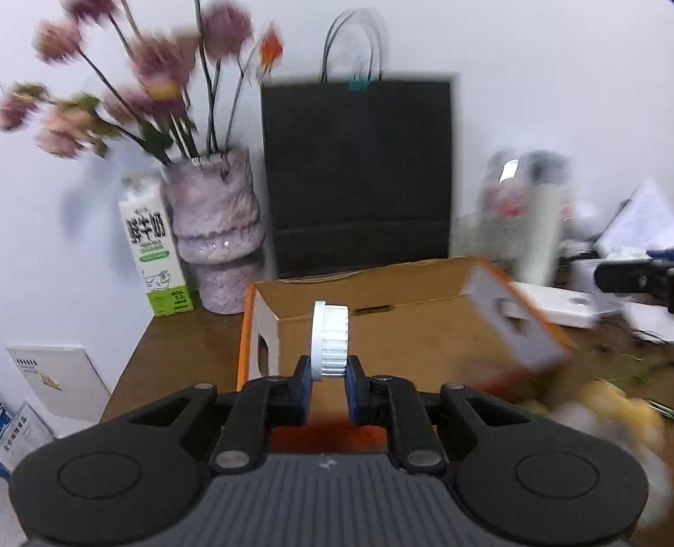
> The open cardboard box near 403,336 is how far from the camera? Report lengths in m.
about 0.413 meters
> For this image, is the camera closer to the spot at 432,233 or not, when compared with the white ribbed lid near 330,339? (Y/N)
N
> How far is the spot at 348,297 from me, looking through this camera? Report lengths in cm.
about 45.5 centimeters
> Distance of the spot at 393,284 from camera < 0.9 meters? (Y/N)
Y
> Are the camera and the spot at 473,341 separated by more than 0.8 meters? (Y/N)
N
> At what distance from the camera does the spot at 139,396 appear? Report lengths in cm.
about 33.6 centimeters
